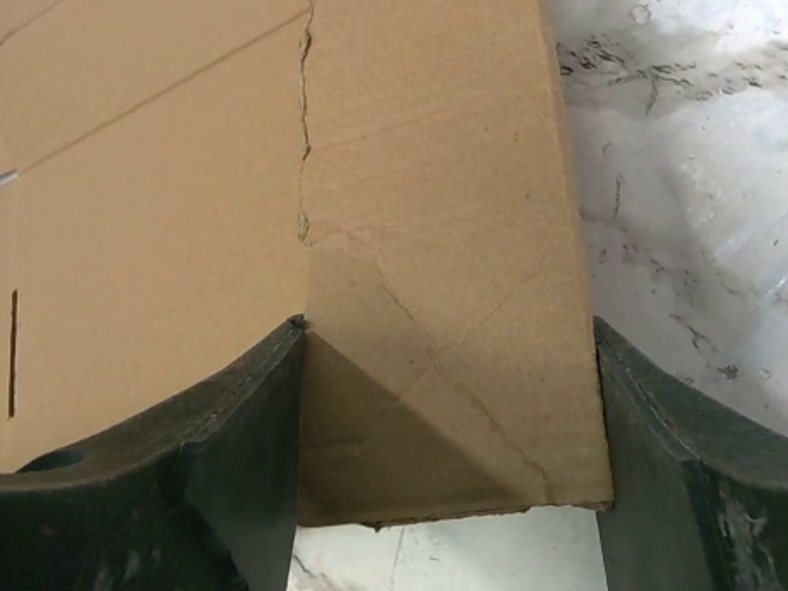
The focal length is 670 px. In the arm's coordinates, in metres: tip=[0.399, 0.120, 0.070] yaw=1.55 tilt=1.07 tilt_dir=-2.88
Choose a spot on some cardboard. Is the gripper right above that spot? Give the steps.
Cardboard: pixel (261, 84)
Where the gripper would land: (455, 332)
Offset right in the image ≈ -0.109 m
Offset up in the image ≈ 0.094 m
Image right, in the arm's axes = (cos(yaw), sin(yaw)) = (cos(1.55), sin(1.55)) = (0.021, 1.000)
Image up, in the arm's axes = (-sin(yaw), cos(yaw)) = (-1.000, 0.021)
Move = offset right × image right + offset up × image up = -0.109 × (0.021, 1.000) + 0.094 × (-1.000, 0.021) = (-0.096, -0.107) m
New position = tip + move = (0.399, 0.120) + (-0.096, -0.107) = (0.303, 0.013) m
Length of the move = √((-0.096)² + (-0.107)²) = 0.144 m
Lined up (within 0.02 m)? 0.144 ≥ 0.02, so no
